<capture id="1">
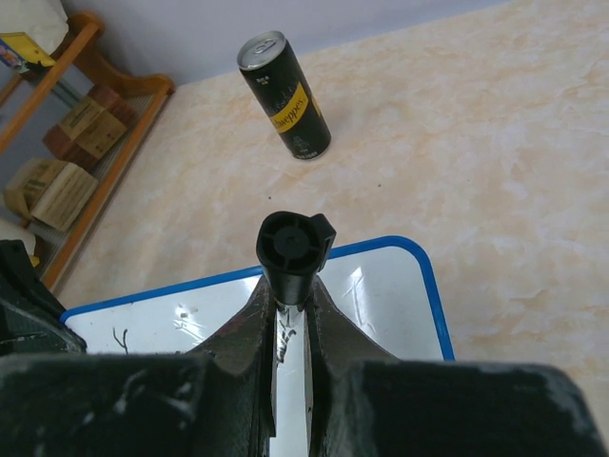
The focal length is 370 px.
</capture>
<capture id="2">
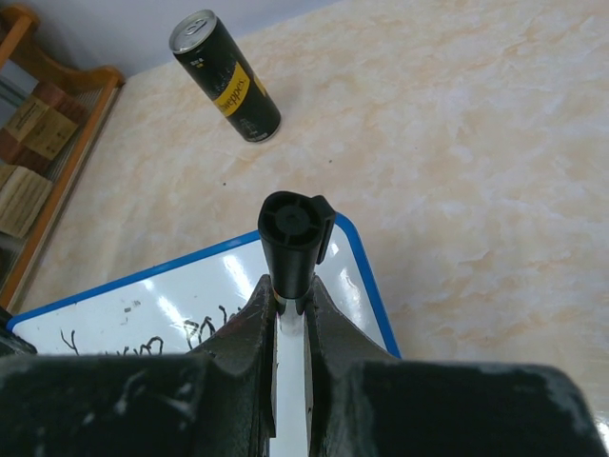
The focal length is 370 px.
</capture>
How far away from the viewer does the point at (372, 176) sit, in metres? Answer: 0.377 m
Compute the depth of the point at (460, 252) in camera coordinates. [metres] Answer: 0.309 m
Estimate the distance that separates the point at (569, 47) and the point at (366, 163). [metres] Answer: 0.215 m
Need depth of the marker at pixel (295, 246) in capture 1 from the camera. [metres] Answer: 0.074 m
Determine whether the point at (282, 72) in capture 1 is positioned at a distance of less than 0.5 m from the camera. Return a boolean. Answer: true
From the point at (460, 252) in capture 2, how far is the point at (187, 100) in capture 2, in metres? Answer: 0.464 m
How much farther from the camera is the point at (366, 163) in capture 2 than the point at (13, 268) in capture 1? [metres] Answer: 0.077 m
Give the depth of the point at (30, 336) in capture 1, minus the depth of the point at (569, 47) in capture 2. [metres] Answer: -0.050 m
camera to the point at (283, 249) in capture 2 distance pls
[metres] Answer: 0.072 m
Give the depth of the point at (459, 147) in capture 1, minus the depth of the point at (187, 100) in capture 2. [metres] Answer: -0.180 m
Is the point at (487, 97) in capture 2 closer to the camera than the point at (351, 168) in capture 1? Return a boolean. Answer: true
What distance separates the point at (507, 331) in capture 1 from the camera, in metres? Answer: 0.293 m
